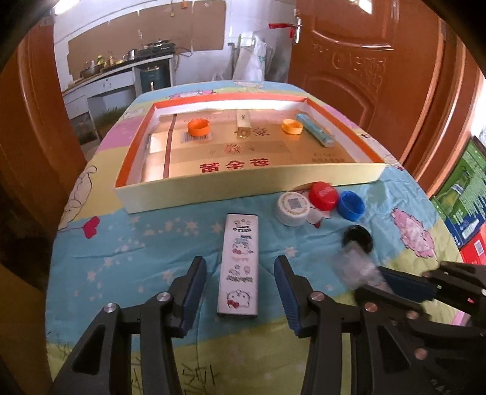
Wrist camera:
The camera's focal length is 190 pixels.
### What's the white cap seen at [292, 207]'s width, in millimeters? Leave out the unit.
28

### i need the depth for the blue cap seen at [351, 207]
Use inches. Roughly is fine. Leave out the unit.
6

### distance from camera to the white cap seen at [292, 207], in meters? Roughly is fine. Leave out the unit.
0.15

